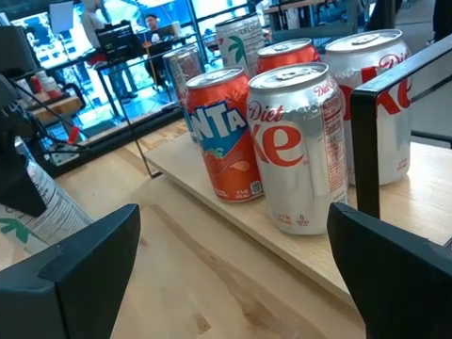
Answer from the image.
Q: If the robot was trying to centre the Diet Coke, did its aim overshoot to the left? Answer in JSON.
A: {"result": "yes"}
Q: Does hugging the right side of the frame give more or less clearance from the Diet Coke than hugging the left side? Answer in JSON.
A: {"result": "less"}
